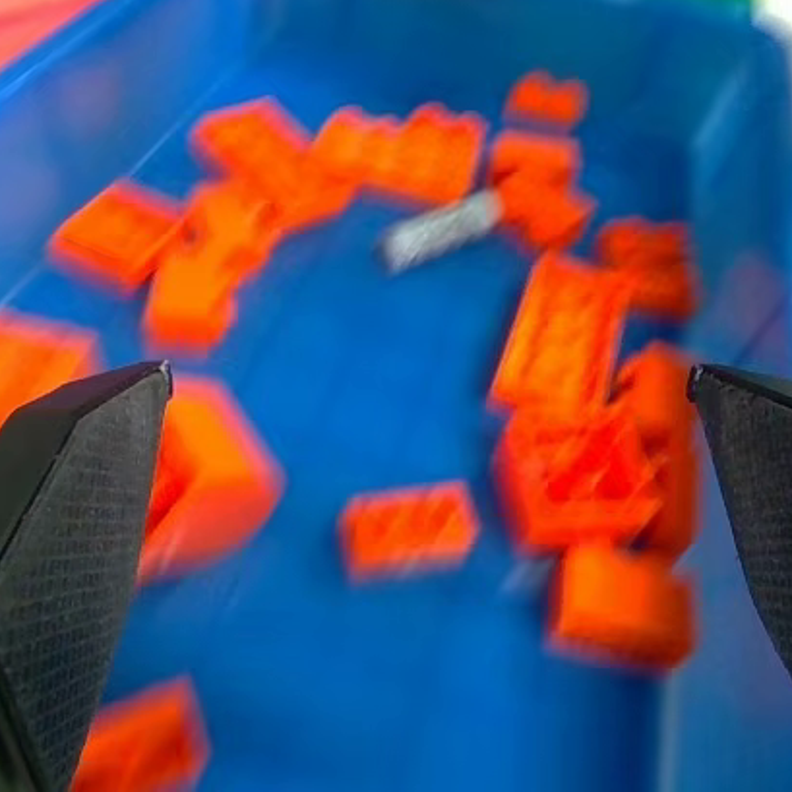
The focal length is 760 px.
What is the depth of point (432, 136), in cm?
29.6
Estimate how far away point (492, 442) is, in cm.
21.7
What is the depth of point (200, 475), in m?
0.165
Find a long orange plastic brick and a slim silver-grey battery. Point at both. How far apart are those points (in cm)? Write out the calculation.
Long orange plastic brick: pixel (421, 529), depth ~ 19.0 cm
Slim silver-grey battery: pixel (415, 241), depth ~ 25.1 cm
Gap in the image plane ~ 7.9 cm
Depth gap = 25.1 - 19.0 = 6.1 cm
Distance = sqrt(gap in the image plane**2 + depth gap**2) = sqrt(7.9**2 + 6.1**2) = 10.0 cm
